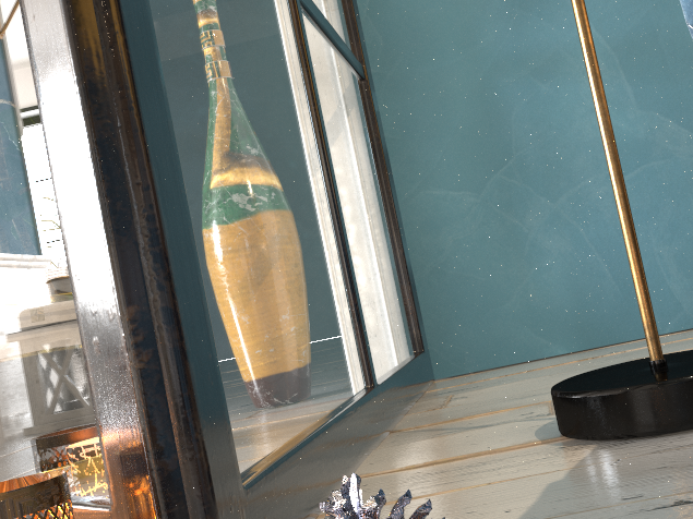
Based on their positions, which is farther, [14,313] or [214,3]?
[214,3]

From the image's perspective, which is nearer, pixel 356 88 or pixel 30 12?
pixel 30 12

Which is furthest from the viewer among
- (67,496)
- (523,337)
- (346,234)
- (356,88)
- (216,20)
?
(523,337)

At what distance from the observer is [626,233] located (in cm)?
99

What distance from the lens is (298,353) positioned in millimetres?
961

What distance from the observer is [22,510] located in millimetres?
624

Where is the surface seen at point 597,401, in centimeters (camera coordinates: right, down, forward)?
(24, 14, 91)

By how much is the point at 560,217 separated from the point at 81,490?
4.47ft

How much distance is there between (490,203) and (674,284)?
403 mm

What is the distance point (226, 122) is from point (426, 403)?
0.83 metres

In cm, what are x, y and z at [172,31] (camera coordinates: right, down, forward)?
(-14, -18, 78)

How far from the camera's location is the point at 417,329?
1.90 meters

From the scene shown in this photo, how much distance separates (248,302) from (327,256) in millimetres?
384

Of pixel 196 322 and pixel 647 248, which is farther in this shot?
pixel 647 248

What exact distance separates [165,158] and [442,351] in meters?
1.36

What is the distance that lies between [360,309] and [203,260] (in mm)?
603

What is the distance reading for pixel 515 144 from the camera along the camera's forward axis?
6.38ft

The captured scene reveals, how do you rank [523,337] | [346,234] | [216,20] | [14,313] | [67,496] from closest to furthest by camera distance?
[67,496]
[14,313]
[216,20]
[346,234]
[523,337]

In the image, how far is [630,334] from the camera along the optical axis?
190cm

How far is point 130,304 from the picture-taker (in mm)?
619

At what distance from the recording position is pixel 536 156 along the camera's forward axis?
194cm

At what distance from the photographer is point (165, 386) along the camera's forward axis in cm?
62

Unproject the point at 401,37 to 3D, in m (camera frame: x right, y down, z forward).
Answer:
(0.11, -0.46, 1.99)
